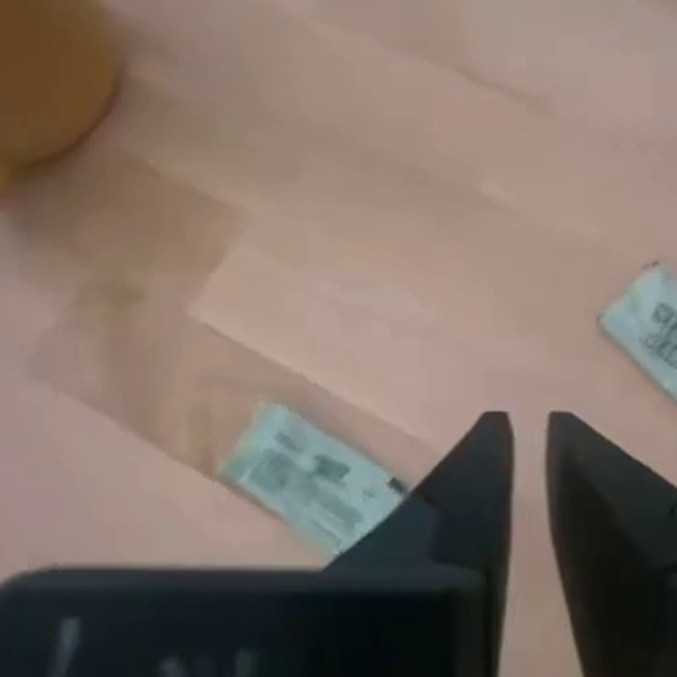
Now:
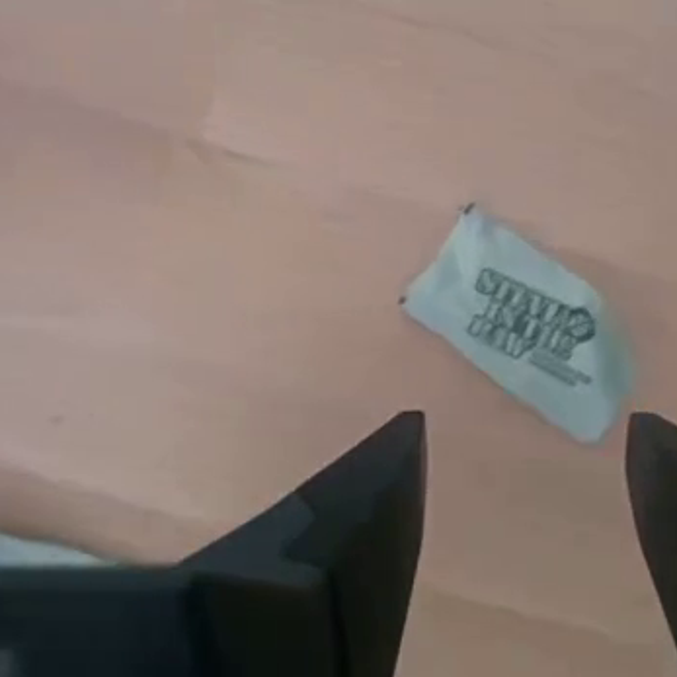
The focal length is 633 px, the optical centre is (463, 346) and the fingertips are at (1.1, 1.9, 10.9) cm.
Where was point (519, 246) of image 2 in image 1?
out of view
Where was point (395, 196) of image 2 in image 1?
[604, 247]
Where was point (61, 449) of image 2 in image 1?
[349, 372]
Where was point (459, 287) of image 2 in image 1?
[641, 313]
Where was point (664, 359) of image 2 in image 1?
out of view
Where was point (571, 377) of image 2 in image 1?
out of view
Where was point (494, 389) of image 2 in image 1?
[656, 388]
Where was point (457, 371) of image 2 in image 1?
[631, 371]
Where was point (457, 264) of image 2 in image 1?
[642, 298]
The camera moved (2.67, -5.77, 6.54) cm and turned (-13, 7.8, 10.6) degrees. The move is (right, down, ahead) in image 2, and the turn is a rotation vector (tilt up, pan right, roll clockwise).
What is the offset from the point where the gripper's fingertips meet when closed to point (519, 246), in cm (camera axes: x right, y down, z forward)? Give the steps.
Same point in image 1: out of view, so can't triangulate
Depth ≈ 16.3 cm
Right of the camera = (x - centre x) * depth / focal length = (519 - 463) * 16.3 / 633 = 1.4 cm
Down from the camera = (y - centre y) * depth / focal length = (246 - 346) * 16.3 / 633 = -2.6 cm
Offset = (right, down, depth) - fingertips = (1.4, -2.6, 16.3) - (1.1, 1.9, 10.9) = (0.3, -4.5, 5.4) cm
Between the fingers? no
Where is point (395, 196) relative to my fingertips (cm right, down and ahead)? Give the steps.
Same point in image 1: (604, 247)
Lens distortion: small
Corrected for the turn = (604, 247) rotated by (13, -7.8, -10.6) degrees = (487, 78)
Disparity in y = 78 - 196 = -118 px
Pixels from centre = 78 - 346 = -268 px
Depth = (focal length * move down - pixels from centre * move ahead) / disparity = (633 * (-5.77) - (-268) * 6.54) / (-118) = (-3652.41 - (-1752.72)) / (-118) = -1899.69 / (-118) = 16.1 cm
Right of the camera = (x - centre x) * depth / focal length = (395 - 463) * 16.1 / 633 = -1.7 cm
Down from the camera = (y - centre y) * depth / focal length = (196 - 346) * 16.1 / 633 = -3.8 cm
Offset = (right, down, depth) - fingertips = (-1.7, -3.8, 16.1) - (1.1, 1.9, 10.9) = (-2.8, -5.7, 5.2) cm
Between the fingers? no
